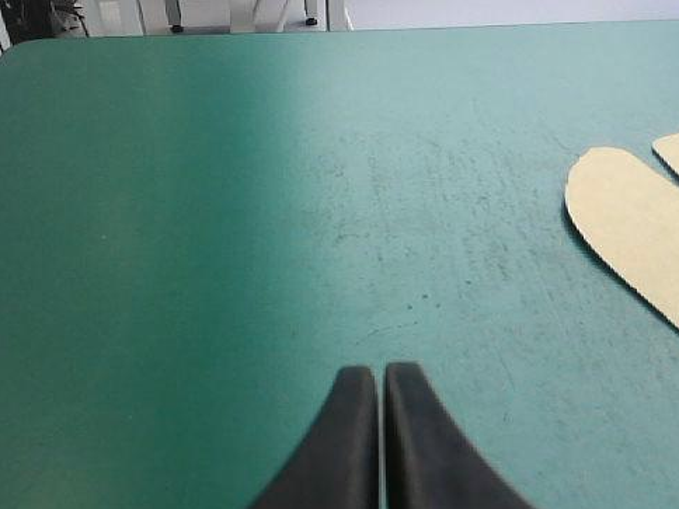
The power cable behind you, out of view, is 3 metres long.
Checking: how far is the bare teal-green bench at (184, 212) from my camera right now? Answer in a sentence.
The depth at the bare teal-green bench at (184, 212) is 481mm.
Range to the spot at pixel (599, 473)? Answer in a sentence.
The spot at pixel (599, 473) has a depth from the camera of 313mm.
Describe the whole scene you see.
A mostly empty green surface with some scuff marks fills most of the view, with flat, pale tan pieces with rounded ends at the right side. Two dark gripper fingers reach in from the bottom, and parts of some white or grey supports and casters show in the background at the top.
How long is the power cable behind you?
3 metres
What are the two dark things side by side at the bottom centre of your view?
They are the fingers of your gripper.
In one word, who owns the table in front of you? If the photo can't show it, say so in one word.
Unknown
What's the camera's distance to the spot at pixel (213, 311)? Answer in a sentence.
The distance from the camera to the spot at pixel (213, 311) is 402mm.
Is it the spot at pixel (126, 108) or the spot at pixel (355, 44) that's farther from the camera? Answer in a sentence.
Seen from the camera, of the spot at pixel (126, 108) and the spot at pixel (355, 44) the further one is the spot at pixel (355, 44).
